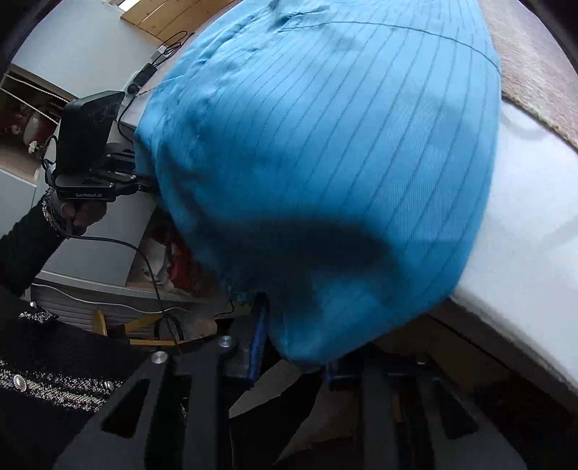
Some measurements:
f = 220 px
Question: How far into the scene is point (x=356, y=172), counting from the camera?
Answer: approximately 4.7 cm

Question: farther from camera: point (x=139, y=258) than point (x=207, y=364)? (Y/N)
Answer: Y

Question: What's the camera's distance to point (x=352, y=307)?
Answer: approximately 5.7 cm

Question: Please give distance of point (x=356, y=172) from point (x=179, y=285).
Answer: approximately 96.1 cm

